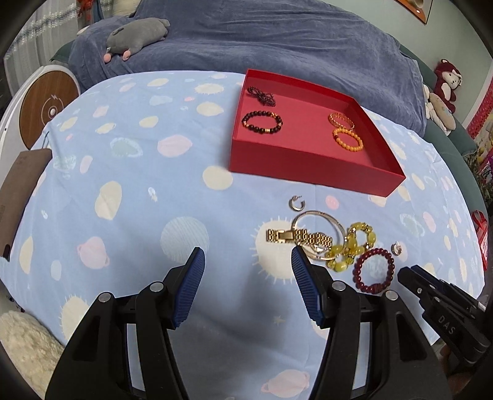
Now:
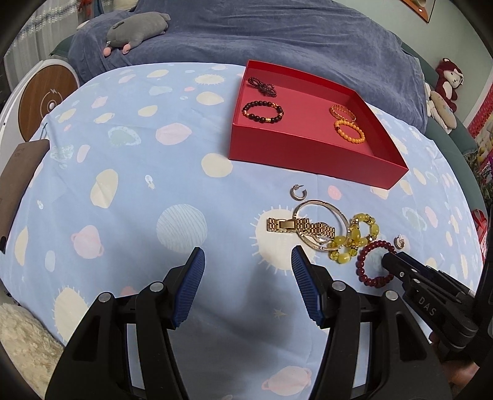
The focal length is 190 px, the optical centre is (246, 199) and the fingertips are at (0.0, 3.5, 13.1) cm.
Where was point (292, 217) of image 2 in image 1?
[290, 228]
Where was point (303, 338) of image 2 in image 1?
[300, 343]
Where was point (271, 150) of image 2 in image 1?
[270, 163]
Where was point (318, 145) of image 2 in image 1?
[316, 157]
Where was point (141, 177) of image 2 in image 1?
[144, 189]
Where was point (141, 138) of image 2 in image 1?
[143, 149]
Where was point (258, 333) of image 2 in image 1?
[257, 337]
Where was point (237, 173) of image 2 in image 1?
[237, 185]
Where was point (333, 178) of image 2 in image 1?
[331, 188]
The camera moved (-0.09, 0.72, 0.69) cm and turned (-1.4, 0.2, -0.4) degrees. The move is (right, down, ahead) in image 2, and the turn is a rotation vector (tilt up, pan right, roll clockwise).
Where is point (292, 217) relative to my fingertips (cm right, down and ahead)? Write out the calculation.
Match in image 1: (290, 228)
Lens distortion: small
Corrected for the turn = (290, 228) rotated by (1.4, -0.2, 0.4) degrees = (289, 224)
Disparity in y = 224 - 217 = 7 px, too small to triangulate
Depth by eye ≈ 18.2 cm
Right of the camera = (x - centre x) · depth / focal length = (292 - 246) · 18.2 / 190 = 4.4 cm
Down from the camera = (y - centre y) · depth / focal length = (217 - 199) · 18.2 / 190 = 1.7 cm
Offset = (right, down, depth) - fingertips = (4.4, 1.7, 18.2) - (0.0, 3.5, 13.1) = (4.4, -1.8, 5.1) cm
Between the fingers? no
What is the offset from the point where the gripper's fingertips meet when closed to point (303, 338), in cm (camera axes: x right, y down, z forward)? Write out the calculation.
Match in image 1: (300, 343)
Lens distortion: too large to triangulate
Depth by eye ≈ 12.1 cm
Right of the camera ≈ 4.6 cm
Down from the camera ≈ 11.5 cm
Offset = (right, down, depth) - fingertips = (4.6, 11.5, 12.1) - (0.0, 3.5, 13.1) = (4.6, 8.0, -1.0) cm
Between the fingers? no
